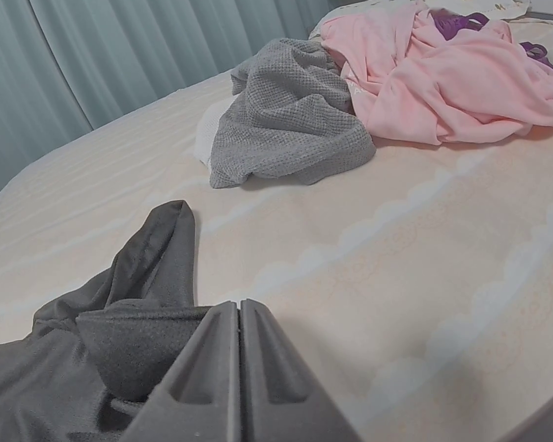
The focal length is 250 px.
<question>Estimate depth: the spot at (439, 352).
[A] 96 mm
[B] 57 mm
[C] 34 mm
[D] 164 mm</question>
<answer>A</answer>
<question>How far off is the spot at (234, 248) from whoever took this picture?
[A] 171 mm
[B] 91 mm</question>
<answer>A</answer>
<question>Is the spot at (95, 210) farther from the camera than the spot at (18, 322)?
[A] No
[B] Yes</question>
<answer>B</answer>
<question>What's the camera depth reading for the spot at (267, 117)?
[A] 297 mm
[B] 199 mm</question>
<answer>B</answer>
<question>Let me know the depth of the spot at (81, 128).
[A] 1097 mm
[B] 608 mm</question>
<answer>A</answer>
